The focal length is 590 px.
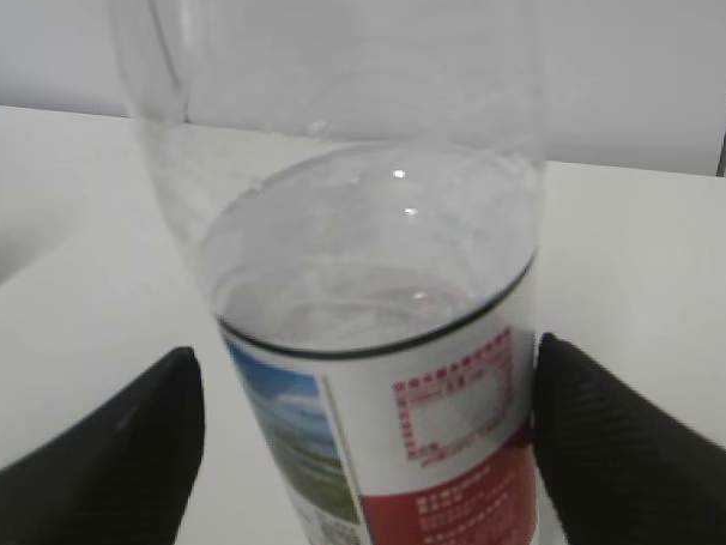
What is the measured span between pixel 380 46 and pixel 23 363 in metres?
0.276

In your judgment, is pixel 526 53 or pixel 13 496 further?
pixel 526 53

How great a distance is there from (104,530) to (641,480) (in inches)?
2.76

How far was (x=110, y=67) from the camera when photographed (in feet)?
1.734

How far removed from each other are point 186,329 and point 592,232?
0.213 metres

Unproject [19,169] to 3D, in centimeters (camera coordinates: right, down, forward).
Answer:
(-28.6, -8.6, 49.7)

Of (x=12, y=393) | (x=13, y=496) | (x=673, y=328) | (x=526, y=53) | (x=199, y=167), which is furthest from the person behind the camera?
(x=199, y=167)

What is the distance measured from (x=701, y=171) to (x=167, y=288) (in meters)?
0.310

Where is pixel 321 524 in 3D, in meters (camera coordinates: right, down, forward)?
(-0.008, 0.048, 0.115)

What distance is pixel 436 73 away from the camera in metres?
0.377

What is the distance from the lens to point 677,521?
0.073 metres

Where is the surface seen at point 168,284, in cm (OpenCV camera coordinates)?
(-10.8, 0.7, 33.0)

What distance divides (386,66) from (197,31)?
159mm

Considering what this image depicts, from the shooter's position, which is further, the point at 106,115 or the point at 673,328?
the point at 106,115

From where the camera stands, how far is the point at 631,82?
0.324 metres

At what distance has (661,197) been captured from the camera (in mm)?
318

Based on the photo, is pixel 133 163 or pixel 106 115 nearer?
pixel 133 163

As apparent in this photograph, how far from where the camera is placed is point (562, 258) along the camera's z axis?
29.2cm

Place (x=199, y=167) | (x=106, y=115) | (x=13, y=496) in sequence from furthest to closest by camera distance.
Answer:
(x=106, y=115)
(x=199, y=167)
(x=13, y=496)

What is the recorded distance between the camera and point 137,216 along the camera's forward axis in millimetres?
399

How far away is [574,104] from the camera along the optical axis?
1.142 feet

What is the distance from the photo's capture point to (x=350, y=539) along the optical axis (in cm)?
11.2

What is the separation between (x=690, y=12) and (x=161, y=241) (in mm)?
320
